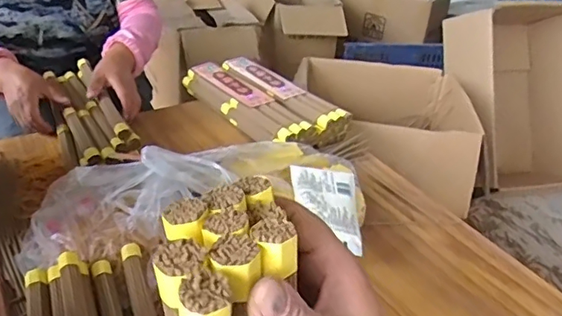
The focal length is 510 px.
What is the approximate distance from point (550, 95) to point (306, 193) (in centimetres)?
115.5

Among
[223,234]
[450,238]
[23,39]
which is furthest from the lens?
[23,39]

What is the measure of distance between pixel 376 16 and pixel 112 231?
1726 mm

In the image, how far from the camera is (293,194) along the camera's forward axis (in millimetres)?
695

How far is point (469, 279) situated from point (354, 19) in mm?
1688

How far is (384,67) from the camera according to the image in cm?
146.1

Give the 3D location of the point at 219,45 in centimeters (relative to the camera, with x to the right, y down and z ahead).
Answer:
(-18.3, -33.4, 152.4)

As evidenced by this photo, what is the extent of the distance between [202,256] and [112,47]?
821 millimetres

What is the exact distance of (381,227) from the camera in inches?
28.87

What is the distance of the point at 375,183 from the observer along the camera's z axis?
0.825 metres

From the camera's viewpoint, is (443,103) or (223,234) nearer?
(223,234)

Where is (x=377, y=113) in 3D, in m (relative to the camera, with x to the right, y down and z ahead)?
(0.290, -0.133, 1.539)

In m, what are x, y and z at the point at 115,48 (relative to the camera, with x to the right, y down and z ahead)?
(-0.308, -0.204, 0.950)

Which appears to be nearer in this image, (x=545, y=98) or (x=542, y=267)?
(x=542, y=267)

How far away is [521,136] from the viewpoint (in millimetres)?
1603

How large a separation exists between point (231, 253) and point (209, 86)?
0.790 meters

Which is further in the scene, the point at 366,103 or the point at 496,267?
the point at 366,103

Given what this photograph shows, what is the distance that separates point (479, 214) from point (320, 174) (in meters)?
0.963

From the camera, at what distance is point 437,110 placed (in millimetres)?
1434

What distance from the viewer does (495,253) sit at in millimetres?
705

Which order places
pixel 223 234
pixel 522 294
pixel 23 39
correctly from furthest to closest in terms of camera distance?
pixel 23 39 → pixel 522 294 → pixel 223 234

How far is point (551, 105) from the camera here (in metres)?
1.530

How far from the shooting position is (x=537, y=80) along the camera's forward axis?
154.8cm
